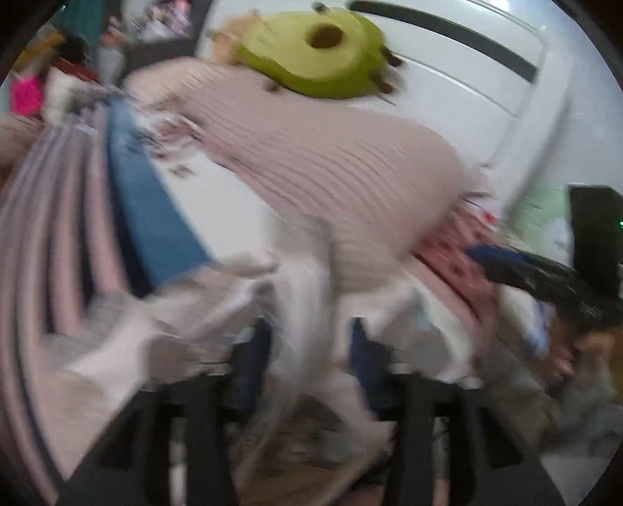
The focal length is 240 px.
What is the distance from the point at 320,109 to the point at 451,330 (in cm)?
40.7

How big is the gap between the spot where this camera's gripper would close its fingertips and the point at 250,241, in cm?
15.2

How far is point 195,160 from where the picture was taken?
0.333 meters

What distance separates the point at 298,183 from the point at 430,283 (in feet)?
0.643

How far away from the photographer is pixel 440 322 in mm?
232

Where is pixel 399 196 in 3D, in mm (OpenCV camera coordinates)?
(97, -72, 239)

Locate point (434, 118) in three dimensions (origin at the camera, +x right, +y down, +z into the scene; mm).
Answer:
(299, -347, 439)

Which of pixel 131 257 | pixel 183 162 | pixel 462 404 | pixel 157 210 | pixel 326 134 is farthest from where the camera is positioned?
pixel 183 162

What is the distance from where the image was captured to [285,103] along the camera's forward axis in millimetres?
372

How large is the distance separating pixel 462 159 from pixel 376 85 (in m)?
0.269

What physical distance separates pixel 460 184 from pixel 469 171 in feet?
0.215

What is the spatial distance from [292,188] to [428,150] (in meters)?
0.212

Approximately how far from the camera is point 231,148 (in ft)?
1.051

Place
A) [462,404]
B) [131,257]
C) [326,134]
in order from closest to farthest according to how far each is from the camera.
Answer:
[462,404], [131,257], [326,134]

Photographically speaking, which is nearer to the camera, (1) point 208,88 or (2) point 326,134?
(2) point 326,134

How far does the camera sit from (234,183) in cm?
30.9

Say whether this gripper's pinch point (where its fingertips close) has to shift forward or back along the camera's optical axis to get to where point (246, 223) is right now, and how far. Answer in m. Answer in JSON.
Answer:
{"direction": "forward", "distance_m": 0.139}

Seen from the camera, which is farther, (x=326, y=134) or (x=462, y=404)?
(x=326, y=134)

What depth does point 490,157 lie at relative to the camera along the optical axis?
39.5cm

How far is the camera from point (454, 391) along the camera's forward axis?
6.0cm

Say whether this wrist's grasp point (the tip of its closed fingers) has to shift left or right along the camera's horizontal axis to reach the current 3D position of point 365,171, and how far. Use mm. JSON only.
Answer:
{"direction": "right", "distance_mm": 61}

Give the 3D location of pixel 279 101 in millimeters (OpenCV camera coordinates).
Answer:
(-57, -308, 378)

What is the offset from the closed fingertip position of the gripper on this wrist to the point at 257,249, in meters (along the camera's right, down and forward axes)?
(-0.055, -0.049, 0.118)

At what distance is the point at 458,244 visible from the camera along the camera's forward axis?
0.323 meters

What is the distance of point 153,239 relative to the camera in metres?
0.229

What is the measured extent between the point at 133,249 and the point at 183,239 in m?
0.063

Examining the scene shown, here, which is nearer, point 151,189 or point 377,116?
point 151,189
